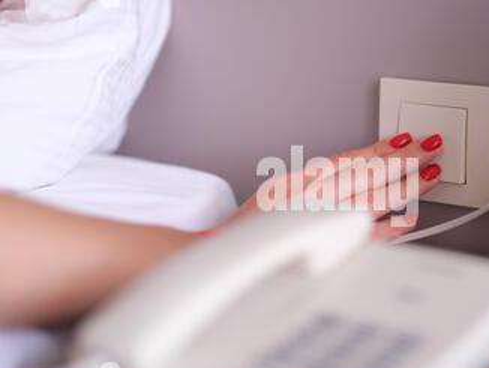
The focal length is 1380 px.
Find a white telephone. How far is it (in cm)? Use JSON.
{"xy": [309, 308], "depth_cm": 62.9}
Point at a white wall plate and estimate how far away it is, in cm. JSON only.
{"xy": [488, 141], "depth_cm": 93.9}
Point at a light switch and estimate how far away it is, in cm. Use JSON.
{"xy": [444, 126], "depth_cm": 95.2}
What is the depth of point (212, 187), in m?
1.006
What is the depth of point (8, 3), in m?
1.031
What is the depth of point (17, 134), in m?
0.952
